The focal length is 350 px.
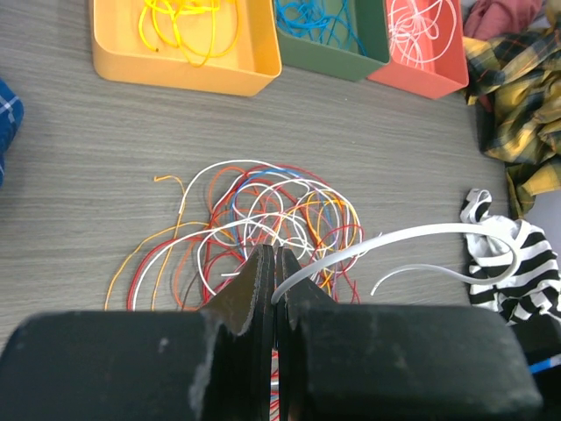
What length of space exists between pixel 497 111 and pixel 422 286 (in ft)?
1.22

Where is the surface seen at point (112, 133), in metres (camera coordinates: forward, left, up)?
(0.333, 0.164, 0.077)

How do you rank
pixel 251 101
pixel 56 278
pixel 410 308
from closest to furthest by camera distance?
pixel 410 308 → pixel 56 278 → pixel 251 101

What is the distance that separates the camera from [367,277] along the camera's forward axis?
18.77 inches

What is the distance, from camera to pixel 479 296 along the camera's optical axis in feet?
1.88

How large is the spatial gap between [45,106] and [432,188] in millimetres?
538

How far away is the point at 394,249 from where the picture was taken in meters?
0.51

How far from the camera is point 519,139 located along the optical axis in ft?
1.98

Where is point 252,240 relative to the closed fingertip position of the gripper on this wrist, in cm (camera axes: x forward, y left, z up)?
(23.9, 3.0, -1.4)

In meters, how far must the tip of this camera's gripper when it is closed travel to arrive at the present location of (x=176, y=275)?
0.23

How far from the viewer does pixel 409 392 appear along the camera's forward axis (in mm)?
29

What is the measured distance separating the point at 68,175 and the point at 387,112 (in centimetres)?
44.4

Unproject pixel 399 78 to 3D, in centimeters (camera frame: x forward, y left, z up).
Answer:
(51.9, -17.9, 20.3)

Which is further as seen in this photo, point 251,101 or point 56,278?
point 251,101

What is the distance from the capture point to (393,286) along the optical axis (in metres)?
0.50

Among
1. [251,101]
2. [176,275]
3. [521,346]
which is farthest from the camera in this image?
[251,101]

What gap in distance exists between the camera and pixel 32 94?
0.30 metres

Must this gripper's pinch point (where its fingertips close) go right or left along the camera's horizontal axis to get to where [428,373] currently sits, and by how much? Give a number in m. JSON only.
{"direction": "right", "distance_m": 0.016}

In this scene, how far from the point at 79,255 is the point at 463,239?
0.58 m

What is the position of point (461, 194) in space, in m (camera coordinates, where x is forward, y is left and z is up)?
(0.611, -0.322, 0.032)

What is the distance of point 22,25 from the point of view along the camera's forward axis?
30.5 cm

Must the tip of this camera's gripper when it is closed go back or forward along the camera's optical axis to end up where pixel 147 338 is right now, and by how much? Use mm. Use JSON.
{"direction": "back", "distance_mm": 117}

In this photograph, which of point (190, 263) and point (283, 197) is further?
point (283, 197)

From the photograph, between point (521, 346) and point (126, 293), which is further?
point (126, 293)

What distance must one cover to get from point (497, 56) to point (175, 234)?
0.59 metres

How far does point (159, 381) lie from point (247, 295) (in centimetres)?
5.9

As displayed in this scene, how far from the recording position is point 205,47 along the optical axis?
0.39 meters
